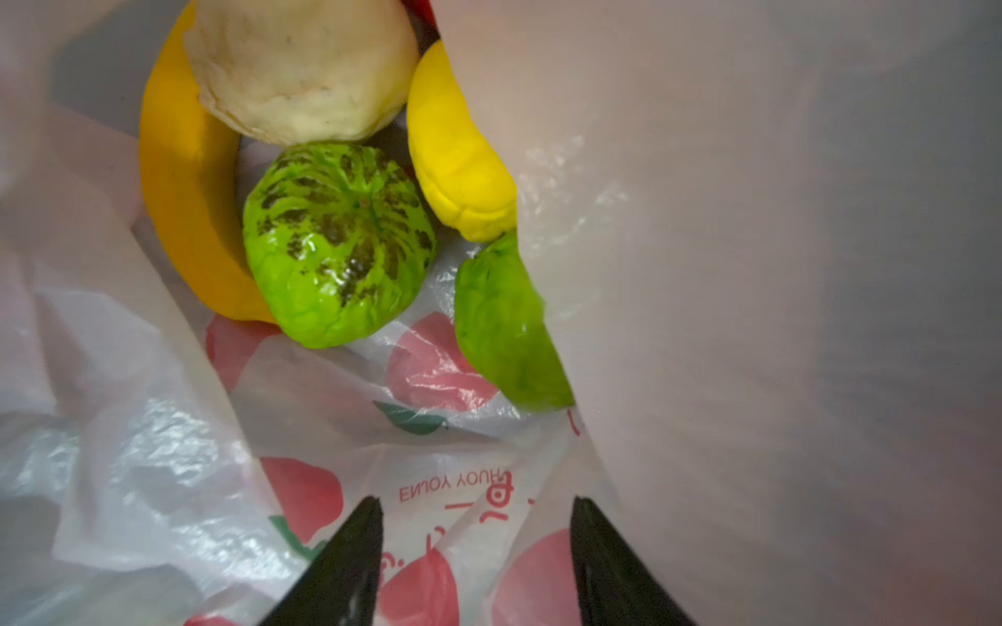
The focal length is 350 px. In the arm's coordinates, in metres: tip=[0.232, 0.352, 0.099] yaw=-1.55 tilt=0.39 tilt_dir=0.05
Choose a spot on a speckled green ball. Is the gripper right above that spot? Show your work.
Speckled green ball: pixel (335, 244)
Going straight down, the gripper lands at: (478, 408)
Error right in the image: about -0.045 m
Error up in the image: about 0.070 m
Image right, in the arm's axes = (cos(yaw), sin(yaw)) = (cos(-1.55), sin(-1.55)) = (0.021, -1.000)
Image up, in the arm's axes = (-sin(yaw), cos(yaw)) = (1.000, 0.021)
Move = error right * image right + error up * image up = -0.045 * (0.021, -1.000) + 0.070 * (1.000, 0.021) = (0.069, 0.046) m
Goal = tip + move = (0.232, 0.352) + (0.069, 0.046) = (0.301, 0.398) m
Length of the move = sqrt(0.069^2 + 0.046^2) = 0.083 m
Lined up (within 0.02 m)? 0.083 >= 0.02, so no
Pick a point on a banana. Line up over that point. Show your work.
Banana: pixel (184, 206)
Going straight down, the gripper lands at: (478, 408)
Error right in the image: about -0.121 m
Error up in the image: about 0.088 m
Image right, in the arm's axes = (cos(yaw), sin(yaw)) = (cos(-1.55), sin(-1.55)) = (0.021, -1.000)
Image up, in the arm's axes = (-sin(yaw), cos(yaw)) = (1.000, 0.021)
Move = error right * image right + error up * image up = -0.121 * (0.021, -1.000) + 0.088 * (1.000, 0.021) = (0.085, 0.123) m
Goal = tip + move = (0.232, 0.352) + (0.085, 0.123) = (0.317, 0.475) m
Length of the move = sqrt(0.085^2 + 0.123^2) = 0.150 m
Lined up before moving (within 0.02 m)? 0.150 >= 0.02, so no
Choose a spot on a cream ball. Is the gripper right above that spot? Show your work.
Cream ball: pixel (303, 71)
Going straight down, the gripper lands at: (478, 408)
Error right in the image: about -0.057 m
Error up in the image: about 0.124 m
Image right, in the arm's axes = (cos(yaw), sin(yaw)) = (cos(-1.55), sin(-1.55)) = (0.021, -1.000)
Image up, in the arm's axes = (-sin(yaw), cos(yaw)) = (1.000, 0.021)
Move = error right * image right + error up * image up = -0.057 * (0.021, -1.000) + 0.124 * (1.000, 0.021) = (0.123, 0.060) m
Goal = tip + move = (0.232, 0.352) + (0.123, 0.060) = (0.355, 0.412) m
Length of the move = sqrt(0.123^2 + 0.060^2) = 0.137 m
Lined up (within 0.02 m)? 0.137 >= 0.02, so no
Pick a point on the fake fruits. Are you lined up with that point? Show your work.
Fake fruits: pixel (347, 179)
Going straight down, the gripper lands at: (478, 408)
Error right in the image: about -0.047 m
Error up in the image: about 0.093 m
Image right, in the arm's axes = (cos(yaw), sin(yaw)) = (cos(-1.55), sin(-1.55)) = (0.021, -1.000)
Image up, in the arm's axes = (-sin(yaw), cos(yaw)) = (1.000, 0.021)
Move = error right * image right + error up * image up = -0.047 * (0.021, -1.000) + 0.093 * (1.000, 0.021) = (0.092, 0.049) m
Goal = tip + move = (0.232, 0.352) + (0.092, 0.049) = (0.324, 0.401) m
Length of the move = sqrt(0.092^2 + 0.049^2) = 0.104 m
Lined up (within 0.02 m)? 0.104 >= 0.02, so no
